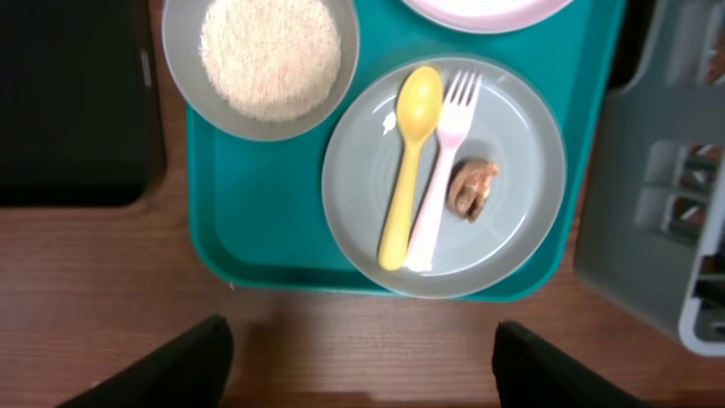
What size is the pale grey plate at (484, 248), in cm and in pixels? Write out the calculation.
Real span: about 18.7 cm
Edge pixels: (323, 177), (564, 177)
Span in the image = 564 - 323 = 241 px
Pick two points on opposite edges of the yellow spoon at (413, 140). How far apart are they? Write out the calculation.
Real span: about 15.8 cm
Edge pixels: (396, 269), (424, 67)
Span in the image = sqrt((424 - 396)^2 + (269 - 67)^2) = 204 px
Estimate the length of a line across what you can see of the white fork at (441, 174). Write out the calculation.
Real span: about 16.1 cm
Edge pixels: (416, 271), (468, 73)
Span in the image = sqrt((468 - 416)^2 + (271 - 73)^2) = 205 px
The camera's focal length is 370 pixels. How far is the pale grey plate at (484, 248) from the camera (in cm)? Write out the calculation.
Depth = focal length * real span / span in the image = 370 * 18.7 / 241 = 28.7 cm
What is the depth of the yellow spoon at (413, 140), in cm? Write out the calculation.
Depth = focal length * real span / span in the image = 370 * 15.8 / 204 = 28.7 cm
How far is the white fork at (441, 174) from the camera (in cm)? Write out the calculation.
Depth = focal length * real span / span in the image = 370 * 16.1 / 205 = 29.1 cm
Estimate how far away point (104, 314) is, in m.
0.320
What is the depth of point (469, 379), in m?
0.352
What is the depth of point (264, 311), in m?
0.325
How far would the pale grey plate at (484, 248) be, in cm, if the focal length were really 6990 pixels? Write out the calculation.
Depth = focal length * real span / span in the image = 6990 * 18.7 / 241 = 542.4 cm
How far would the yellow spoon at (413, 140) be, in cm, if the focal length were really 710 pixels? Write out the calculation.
Depth = focal length * real span / span in the image = 710 * 15.8 / 204 = 55.0 cm
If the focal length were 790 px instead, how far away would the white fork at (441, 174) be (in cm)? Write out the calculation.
Depth = focal length * real span / span in the image = 790 * 16.1 / 205 = 62.0 cm
